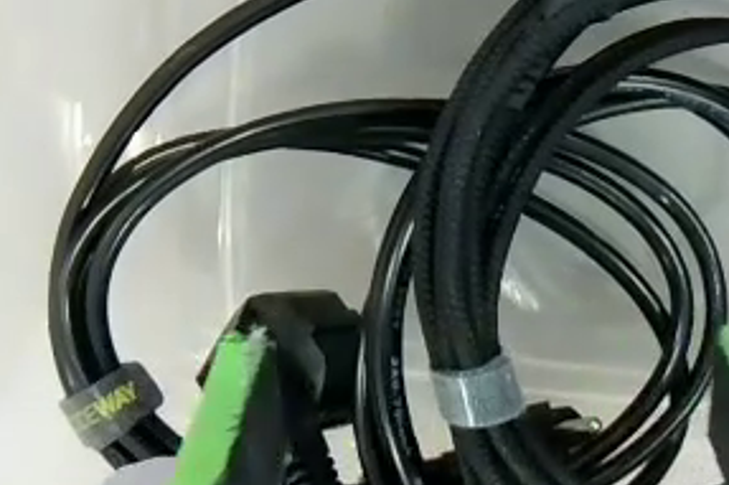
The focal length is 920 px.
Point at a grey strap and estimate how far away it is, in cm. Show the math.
Pixel: (481, 397)
Edge pixels: (438, 406), (519, 384)
Apparent span = √((519 - 438)² + (406 - 384)²) = 84 px
Physical span ≈ 1.6 cm
Distance from the camera = focal length × physical span / apparent span = 920 × 1.6 / 84 = 17.5 cm
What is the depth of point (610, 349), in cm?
25.3
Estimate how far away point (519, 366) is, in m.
0.255
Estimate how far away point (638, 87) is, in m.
0.204
